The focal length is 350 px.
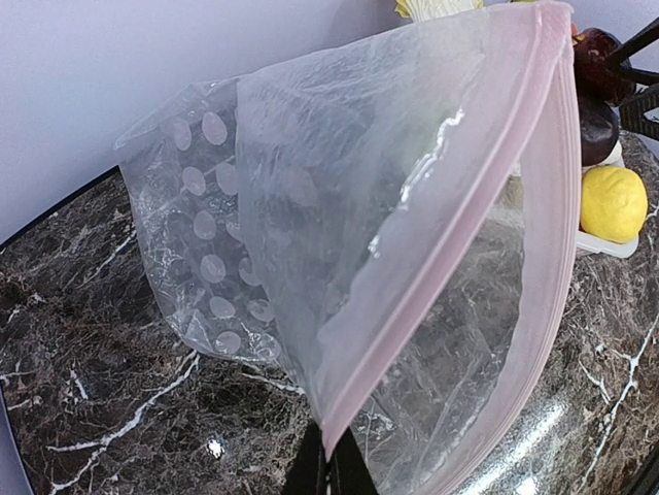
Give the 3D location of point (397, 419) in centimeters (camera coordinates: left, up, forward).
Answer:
(-5.0, -11.0, 20.8)

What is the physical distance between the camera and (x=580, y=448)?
26.6 cm

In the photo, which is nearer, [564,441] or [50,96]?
[564,441]

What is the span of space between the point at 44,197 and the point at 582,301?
732 mm

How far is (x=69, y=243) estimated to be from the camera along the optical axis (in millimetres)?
376

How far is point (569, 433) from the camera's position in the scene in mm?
275

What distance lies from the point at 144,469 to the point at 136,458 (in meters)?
0.014

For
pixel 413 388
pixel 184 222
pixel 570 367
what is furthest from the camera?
pixel 570 367

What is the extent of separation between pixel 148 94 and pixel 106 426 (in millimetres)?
402

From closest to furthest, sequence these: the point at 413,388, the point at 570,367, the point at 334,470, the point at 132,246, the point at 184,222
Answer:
the point at 334,470 < the point at 413,388 < the point at 184,222 < the point at 570,367 < the point at 132,246

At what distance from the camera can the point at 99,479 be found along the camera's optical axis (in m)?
0.259

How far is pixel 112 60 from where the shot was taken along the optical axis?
33.0 cm

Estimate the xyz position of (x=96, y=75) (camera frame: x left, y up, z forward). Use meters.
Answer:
(0.271, 0.208, 0.331)

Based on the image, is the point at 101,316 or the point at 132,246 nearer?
the point at 101,316

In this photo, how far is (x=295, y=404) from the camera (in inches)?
11.93

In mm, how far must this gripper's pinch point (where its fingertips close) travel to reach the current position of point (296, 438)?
230

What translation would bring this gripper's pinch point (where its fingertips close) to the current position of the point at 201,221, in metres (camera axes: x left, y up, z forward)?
(0.092, 0.075, 0.162)

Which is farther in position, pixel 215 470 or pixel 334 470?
pixel 215 470

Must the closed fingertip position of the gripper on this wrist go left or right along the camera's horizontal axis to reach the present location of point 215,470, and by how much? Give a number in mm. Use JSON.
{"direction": "left", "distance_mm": 100}

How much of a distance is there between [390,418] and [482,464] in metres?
0.159

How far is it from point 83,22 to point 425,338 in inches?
17.94

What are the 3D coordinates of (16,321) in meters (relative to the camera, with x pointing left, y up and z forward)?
(0.389, -0.093, 0.329)

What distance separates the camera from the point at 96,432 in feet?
0.922

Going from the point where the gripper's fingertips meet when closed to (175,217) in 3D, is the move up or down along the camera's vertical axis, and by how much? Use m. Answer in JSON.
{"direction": "up", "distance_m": 0.079}

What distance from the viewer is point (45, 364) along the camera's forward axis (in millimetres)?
309

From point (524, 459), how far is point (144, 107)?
24.01 inches

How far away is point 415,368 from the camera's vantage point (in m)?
0.223
